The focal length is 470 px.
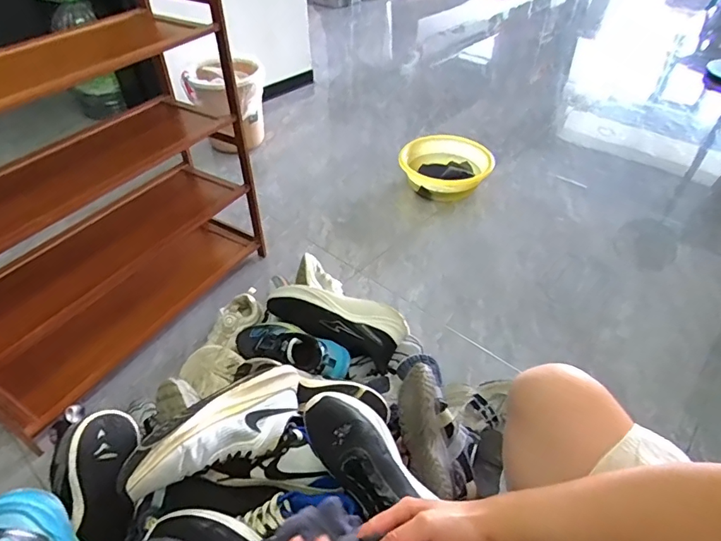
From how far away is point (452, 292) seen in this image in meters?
1.179

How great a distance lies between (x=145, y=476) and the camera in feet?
1.861

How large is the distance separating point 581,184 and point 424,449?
3.726 ft

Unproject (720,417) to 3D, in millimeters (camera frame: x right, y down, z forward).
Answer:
(709, 289, 929)

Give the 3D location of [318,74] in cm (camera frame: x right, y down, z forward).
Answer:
(-18.8, -88.2, 212.2)

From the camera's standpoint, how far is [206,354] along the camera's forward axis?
91.5 cm

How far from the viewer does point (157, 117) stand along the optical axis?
1.043 m

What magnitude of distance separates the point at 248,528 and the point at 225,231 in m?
0.793

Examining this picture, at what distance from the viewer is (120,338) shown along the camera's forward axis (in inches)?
42.27

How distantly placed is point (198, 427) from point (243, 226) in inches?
34.58

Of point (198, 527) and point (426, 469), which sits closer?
point (198, 527)

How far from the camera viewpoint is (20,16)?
198.8cm

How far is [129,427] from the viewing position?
71.7 centimetres

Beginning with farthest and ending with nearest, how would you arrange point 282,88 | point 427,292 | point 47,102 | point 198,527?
point 282,88 > point 47,102 > point 427,292 > point 198,527

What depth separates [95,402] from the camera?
0.944 m

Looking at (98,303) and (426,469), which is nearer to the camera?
(426,469)

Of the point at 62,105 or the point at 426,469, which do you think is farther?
the point at 62,105

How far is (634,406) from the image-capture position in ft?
3.176

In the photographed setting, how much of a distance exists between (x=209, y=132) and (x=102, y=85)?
96.8 cm

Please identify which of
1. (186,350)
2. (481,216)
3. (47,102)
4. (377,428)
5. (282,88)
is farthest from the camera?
(282,88)

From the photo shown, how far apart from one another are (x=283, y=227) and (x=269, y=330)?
0.529 metres

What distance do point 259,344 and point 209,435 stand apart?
0.276m

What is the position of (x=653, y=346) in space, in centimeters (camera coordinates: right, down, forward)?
(65.4, 16.8, 105.0)
